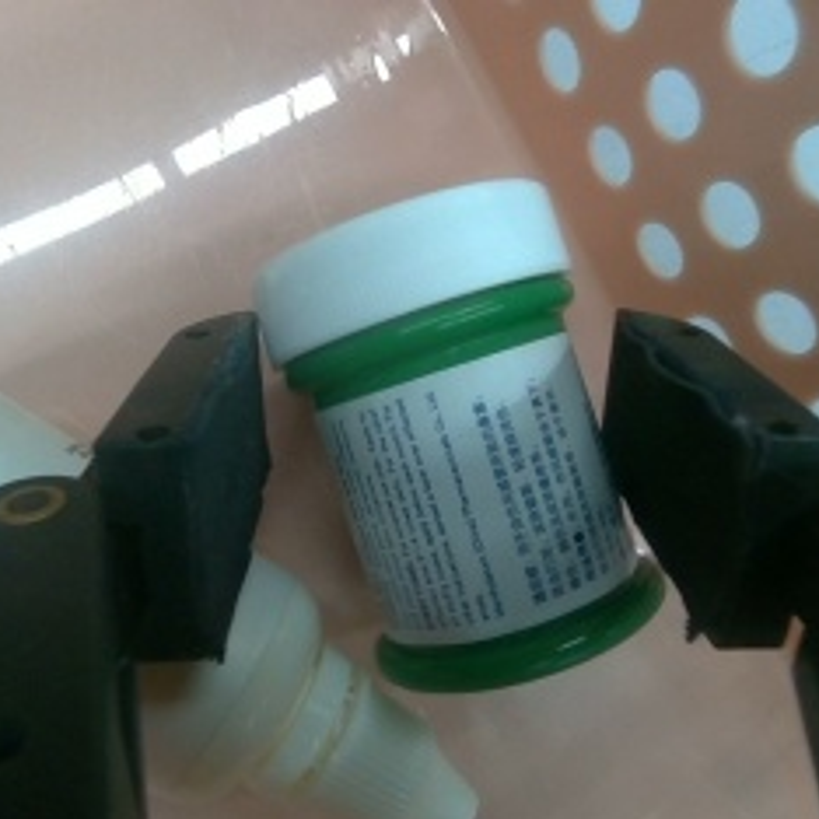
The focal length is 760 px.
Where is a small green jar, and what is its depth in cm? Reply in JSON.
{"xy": [414, 302], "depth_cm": 8.9}
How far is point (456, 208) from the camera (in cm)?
8.8
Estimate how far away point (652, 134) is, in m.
0.10
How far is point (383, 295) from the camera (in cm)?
9.0
